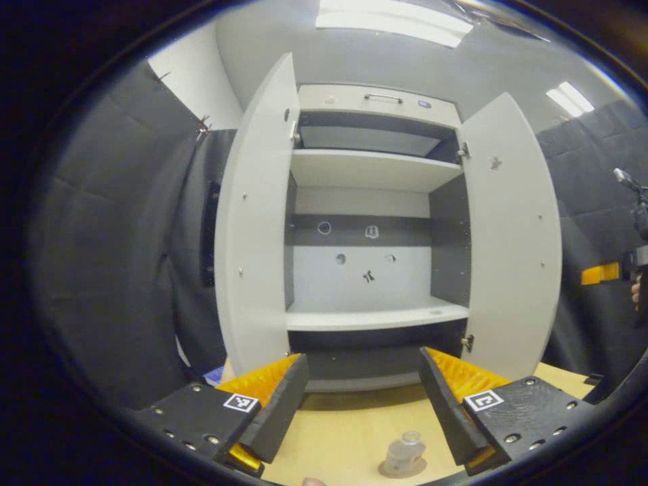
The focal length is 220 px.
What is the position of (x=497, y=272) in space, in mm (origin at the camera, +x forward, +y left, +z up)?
(314, -330, -64)

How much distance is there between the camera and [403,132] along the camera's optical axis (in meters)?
0.556

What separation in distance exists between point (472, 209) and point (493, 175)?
11.9cm

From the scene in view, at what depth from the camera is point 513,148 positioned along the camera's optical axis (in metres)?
0.239

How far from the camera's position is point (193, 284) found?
88.6 centimetres

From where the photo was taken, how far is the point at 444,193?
1.951ft

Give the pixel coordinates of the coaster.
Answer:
(418, 468)

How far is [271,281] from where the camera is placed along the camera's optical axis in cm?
36.3

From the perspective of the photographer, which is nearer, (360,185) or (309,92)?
(309,92)

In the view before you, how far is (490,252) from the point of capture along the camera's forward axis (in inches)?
13.34

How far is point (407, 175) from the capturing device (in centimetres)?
56.5

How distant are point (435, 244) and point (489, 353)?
1.543ft

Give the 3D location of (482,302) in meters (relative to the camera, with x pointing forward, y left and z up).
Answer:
(0.353, -0.333, -0.147)

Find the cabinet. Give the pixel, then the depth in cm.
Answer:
(370, 270), 71.8 cm

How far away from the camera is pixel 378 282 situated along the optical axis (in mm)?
719

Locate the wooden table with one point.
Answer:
(343, 439)

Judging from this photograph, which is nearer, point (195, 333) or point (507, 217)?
point (507, 217)

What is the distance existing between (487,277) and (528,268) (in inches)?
4.79

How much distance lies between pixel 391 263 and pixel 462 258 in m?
0.263

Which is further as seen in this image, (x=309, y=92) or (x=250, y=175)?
(x=309, y=92)
